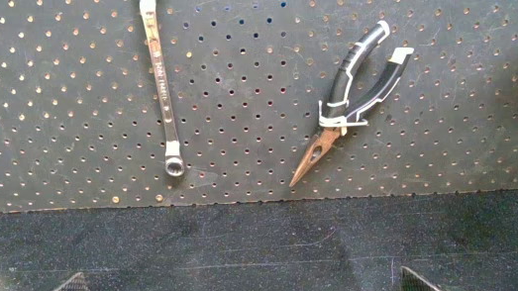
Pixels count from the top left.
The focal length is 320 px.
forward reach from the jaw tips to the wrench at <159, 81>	0.234 m
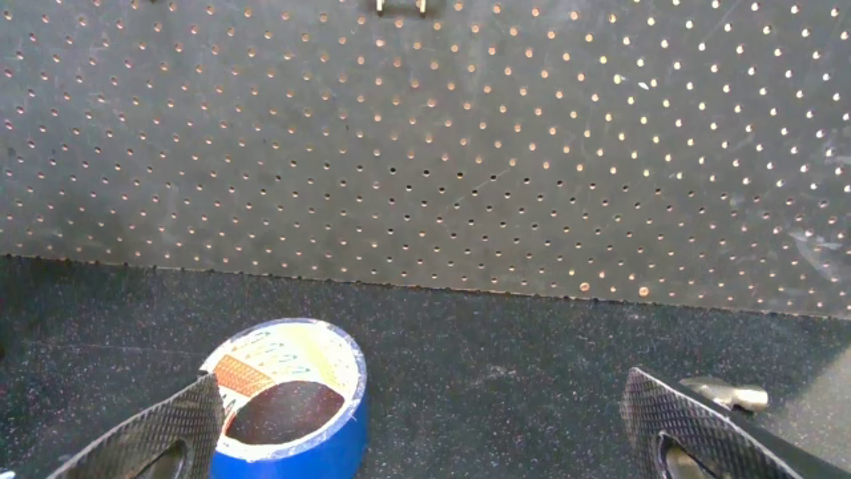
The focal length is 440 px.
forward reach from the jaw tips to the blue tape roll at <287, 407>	0.113 m
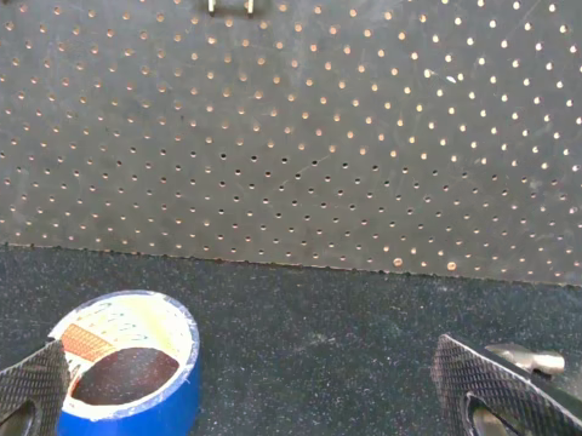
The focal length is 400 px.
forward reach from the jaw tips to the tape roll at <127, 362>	0.121 m
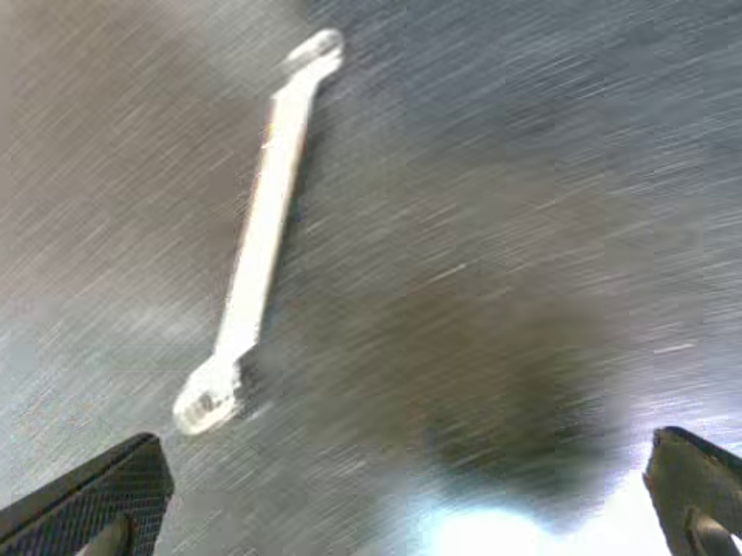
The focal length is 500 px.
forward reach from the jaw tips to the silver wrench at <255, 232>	0.159 m
